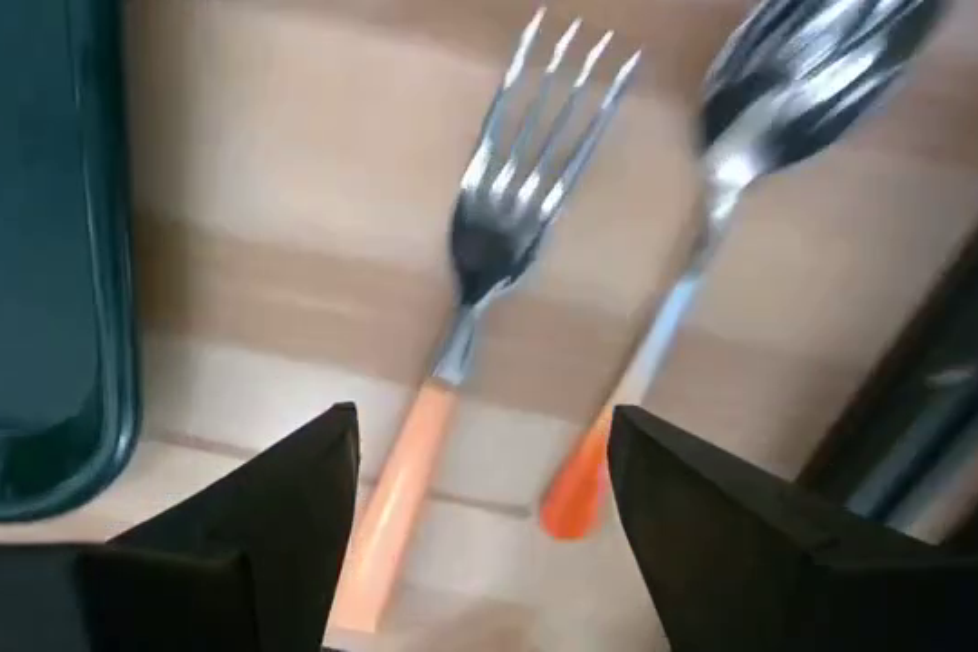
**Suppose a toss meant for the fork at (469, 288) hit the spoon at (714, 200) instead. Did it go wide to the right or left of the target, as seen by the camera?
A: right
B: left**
A

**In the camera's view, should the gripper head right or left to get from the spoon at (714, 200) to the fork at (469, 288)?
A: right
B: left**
B

